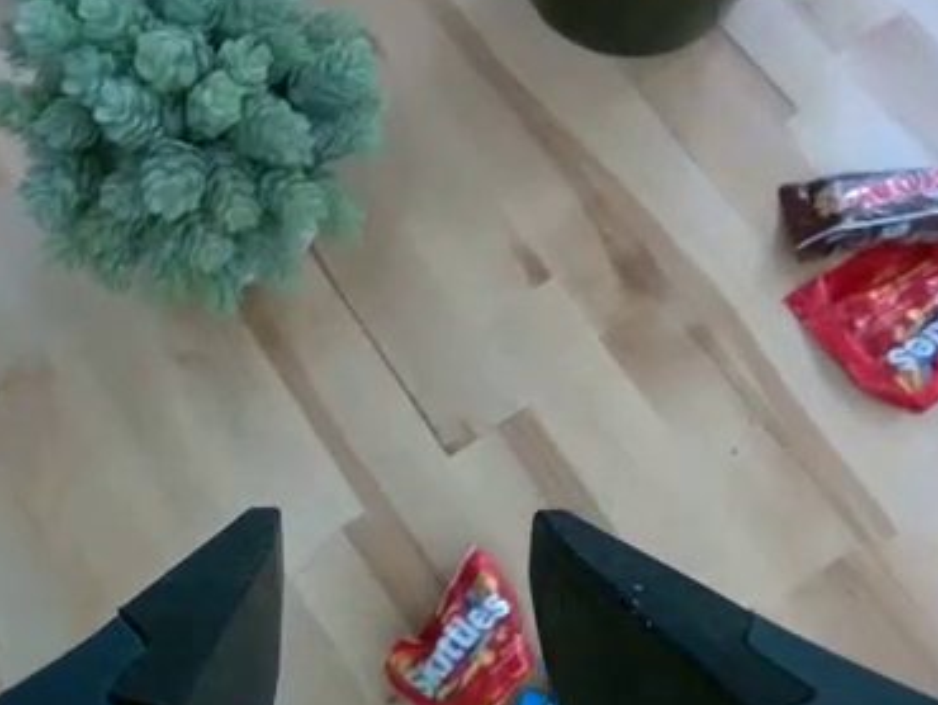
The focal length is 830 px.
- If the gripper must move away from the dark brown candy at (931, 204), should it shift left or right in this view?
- left
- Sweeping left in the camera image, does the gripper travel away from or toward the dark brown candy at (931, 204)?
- away from
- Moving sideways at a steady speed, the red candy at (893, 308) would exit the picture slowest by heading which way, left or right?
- left
